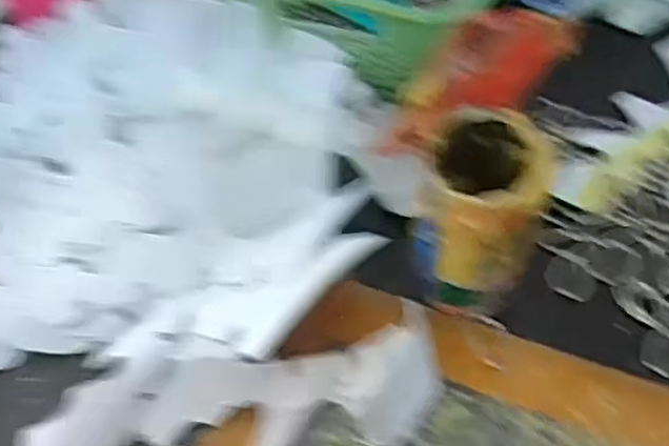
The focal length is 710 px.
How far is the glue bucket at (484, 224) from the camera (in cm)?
40.5
